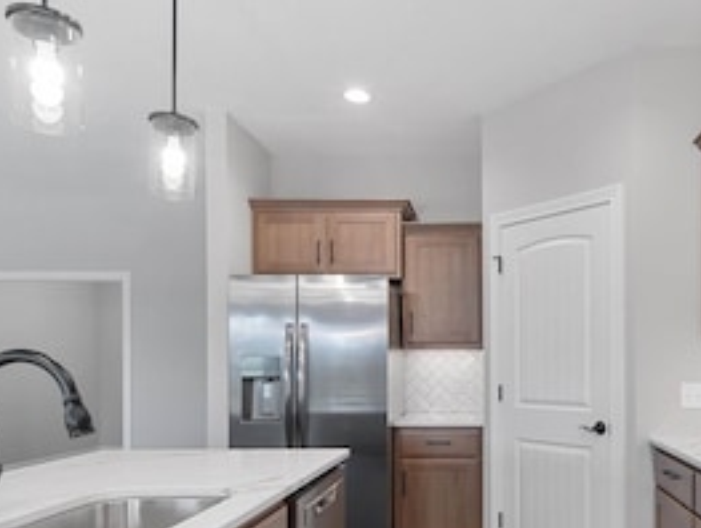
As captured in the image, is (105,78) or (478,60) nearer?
(478,60)

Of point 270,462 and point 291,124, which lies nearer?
point 270,462

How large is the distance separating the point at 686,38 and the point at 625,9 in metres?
0.42

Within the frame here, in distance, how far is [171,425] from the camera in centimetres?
578

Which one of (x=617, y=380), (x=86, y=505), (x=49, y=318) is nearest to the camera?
(x=86, y=505)

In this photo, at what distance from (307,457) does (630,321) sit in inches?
65.6

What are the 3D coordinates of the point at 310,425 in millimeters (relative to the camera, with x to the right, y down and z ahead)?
(-208, 1013, 3989)

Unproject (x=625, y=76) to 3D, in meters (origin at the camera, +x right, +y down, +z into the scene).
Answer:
(1.41, -0.93, 3.22)

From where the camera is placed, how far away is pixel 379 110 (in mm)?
4290

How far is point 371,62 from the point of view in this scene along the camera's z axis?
368 cm

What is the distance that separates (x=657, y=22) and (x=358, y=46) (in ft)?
4.75

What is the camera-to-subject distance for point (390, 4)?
3112 mm

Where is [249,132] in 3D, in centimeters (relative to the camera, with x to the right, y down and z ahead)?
(-59, -82, 482)

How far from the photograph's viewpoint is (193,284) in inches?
234

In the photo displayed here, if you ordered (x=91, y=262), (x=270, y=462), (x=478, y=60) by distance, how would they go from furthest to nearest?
(x=91, y=262), (x=478, y=60), (x=270, y=462)

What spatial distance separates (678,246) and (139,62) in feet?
9.96

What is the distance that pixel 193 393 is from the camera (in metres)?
5.79

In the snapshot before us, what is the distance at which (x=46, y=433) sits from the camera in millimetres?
8262

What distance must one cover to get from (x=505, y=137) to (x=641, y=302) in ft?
4.71

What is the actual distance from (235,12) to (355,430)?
2266 millimetres

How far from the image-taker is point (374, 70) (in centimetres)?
376

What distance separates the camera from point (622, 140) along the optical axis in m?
3.17

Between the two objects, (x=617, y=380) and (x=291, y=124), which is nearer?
(x=617, y=380)
